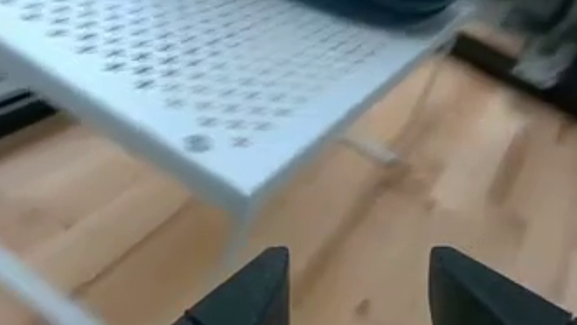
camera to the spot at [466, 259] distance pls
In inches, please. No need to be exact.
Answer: 4
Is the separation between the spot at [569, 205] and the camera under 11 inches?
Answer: No
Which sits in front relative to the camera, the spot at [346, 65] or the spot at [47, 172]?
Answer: spot at [346, 65]
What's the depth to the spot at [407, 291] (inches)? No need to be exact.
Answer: 15
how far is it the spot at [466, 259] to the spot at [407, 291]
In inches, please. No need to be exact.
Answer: 12
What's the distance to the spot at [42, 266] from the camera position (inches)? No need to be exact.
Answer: 13
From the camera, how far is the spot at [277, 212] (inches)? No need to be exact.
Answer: 16
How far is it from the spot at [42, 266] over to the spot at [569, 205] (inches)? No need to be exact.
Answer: 18
